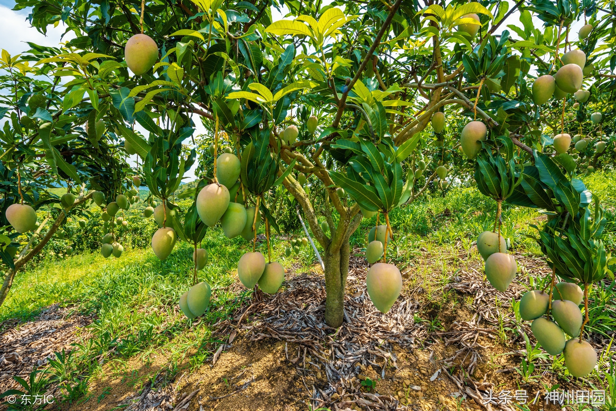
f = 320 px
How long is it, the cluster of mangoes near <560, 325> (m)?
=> 0.213 metres
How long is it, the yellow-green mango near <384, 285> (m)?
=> 0.112 metres
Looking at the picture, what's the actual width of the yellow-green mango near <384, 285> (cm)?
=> 7.9 centimetres
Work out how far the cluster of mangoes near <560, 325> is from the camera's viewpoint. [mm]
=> 703 millimetres
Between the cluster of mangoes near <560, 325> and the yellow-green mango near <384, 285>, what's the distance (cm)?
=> 39.1 centimetres
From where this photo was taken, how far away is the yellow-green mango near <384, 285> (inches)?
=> 27.9 inches
